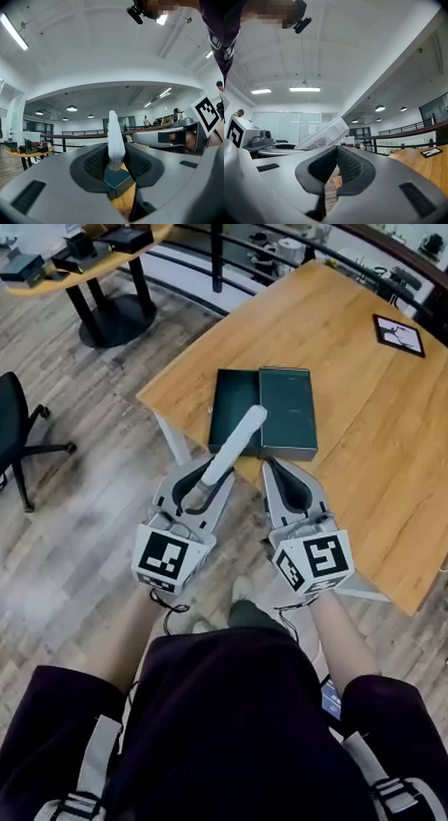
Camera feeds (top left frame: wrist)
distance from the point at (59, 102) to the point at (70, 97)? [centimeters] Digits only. 144.2
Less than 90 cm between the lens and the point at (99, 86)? no
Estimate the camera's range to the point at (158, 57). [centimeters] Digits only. 192.0
